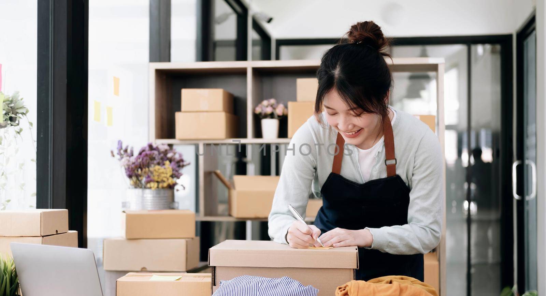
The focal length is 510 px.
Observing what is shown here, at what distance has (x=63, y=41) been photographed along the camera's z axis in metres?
2.01

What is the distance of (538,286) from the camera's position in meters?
3.32

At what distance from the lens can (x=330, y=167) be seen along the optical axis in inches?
59.7

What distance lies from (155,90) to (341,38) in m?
1.63

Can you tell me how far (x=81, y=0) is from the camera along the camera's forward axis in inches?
83.4

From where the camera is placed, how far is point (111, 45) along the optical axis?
2.44m

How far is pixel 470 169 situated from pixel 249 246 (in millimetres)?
3385

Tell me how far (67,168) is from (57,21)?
578 millimetres

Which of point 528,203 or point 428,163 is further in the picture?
point 528,203

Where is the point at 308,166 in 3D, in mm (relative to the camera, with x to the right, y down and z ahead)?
(105, 55, 1496)

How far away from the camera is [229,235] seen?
144 inches

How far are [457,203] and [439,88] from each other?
5.76ft

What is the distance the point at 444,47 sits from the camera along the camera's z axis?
13.9ft

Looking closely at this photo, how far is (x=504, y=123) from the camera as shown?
4.07 metres

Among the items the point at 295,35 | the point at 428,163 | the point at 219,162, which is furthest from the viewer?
the point at 295,35

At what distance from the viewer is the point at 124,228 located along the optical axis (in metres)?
2.19

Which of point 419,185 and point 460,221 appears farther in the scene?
point 460,221

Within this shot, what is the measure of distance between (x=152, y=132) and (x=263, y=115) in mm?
631

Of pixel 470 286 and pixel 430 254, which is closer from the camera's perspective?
pixel 430 254

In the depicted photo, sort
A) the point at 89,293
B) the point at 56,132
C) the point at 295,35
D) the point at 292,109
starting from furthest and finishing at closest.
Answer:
1. the point at 295,35
2. the point at 292,109
3. the point at 56,132
4. the point at 89,293

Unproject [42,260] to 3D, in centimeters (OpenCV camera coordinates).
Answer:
(-49, 24, 108)

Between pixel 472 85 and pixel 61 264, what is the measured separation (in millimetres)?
3774

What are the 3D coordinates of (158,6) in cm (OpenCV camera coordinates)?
(-70, -87, 312)
